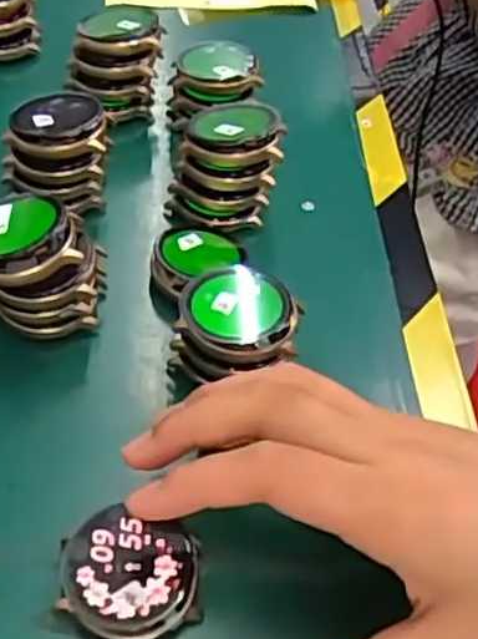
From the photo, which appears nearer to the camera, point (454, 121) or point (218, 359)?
point (218, 359)

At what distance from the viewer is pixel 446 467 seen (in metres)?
0.251

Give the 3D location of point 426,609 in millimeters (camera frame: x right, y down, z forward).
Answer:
(55, 85, 248)

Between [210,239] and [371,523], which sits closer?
[371,523]

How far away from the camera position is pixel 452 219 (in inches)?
28.34

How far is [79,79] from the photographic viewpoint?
0.411 m

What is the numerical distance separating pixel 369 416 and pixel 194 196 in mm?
149

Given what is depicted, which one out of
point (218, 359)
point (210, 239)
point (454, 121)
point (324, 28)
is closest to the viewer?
point (218, 359)

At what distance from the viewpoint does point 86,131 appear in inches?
13.44

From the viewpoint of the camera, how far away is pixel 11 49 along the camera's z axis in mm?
449

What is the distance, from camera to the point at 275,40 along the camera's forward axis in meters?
0.551

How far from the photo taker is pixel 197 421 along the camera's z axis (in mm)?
260

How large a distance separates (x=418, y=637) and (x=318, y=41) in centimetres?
43.3

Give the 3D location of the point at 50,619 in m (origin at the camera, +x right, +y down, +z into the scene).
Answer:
(-0.062, 0.098, 0.263)

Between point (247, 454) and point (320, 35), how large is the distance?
15.71 inches

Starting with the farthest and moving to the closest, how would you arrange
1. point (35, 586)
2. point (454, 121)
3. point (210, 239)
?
1. point (454, 121)
2. point (210, 239)
3. point (35, 586)

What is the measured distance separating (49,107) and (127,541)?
195 mm

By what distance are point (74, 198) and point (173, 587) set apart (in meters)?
0.186

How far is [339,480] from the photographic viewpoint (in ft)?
0.785

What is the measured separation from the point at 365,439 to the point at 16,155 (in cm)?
20.3

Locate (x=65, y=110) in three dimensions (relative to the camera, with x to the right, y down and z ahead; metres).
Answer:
(-0.079, -0.096, 0.348)

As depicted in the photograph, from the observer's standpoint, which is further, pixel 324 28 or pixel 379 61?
pixel 379 61

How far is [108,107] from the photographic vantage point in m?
0.417
